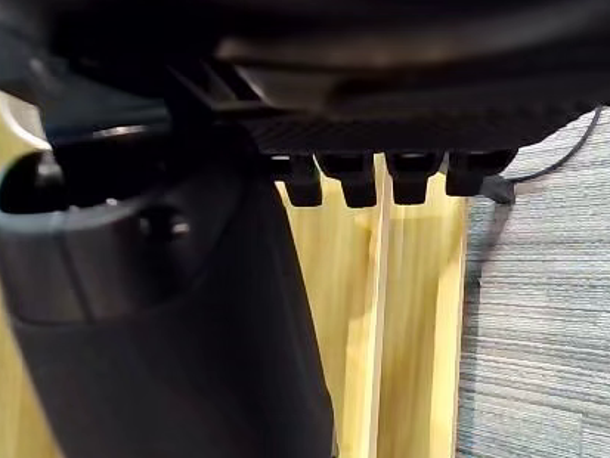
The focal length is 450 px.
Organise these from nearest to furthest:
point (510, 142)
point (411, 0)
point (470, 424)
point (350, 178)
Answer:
point (411, 0) < point (510, 142) < point (350, 178) < point (470, 424)

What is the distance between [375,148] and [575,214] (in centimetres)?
56.2

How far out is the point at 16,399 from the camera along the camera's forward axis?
370 mm

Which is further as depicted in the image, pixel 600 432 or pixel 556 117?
pixel 600 432

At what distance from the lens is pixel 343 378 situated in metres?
0.39

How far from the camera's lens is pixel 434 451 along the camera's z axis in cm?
50.1

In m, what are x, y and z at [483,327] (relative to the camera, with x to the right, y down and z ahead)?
(0.248, 0.135, 0.578)

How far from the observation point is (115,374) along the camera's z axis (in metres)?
0.05

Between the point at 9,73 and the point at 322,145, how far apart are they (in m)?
0.04

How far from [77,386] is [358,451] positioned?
1.221ft

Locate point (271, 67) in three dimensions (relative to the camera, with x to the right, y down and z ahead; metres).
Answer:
(-0.003, -0.016, 0.046)

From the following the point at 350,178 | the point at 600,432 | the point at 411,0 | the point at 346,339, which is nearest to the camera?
the point at 411,0

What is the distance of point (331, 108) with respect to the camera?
5.1 centimetres

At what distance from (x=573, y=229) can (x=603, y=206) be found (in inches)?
1.68

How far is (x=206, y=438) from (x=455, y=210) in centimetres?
52.0

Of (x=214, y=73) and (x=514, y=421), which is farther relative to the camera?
(x=514, y=421)

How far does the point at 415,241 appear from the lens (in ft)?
1.79

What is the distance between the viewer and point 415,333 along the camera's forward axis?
534 millimetres

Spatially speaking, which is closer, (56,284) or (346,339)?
(56,284)

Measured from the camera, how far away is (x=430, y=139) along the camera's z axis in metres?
0.06

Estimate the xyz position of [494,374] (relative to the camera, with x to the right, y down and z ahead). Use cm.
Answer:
(25.6, 19.6, 55.8)

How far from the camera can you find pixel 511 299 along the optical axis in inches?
21.97

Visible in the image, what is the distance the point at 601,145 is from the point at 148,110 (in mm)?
606
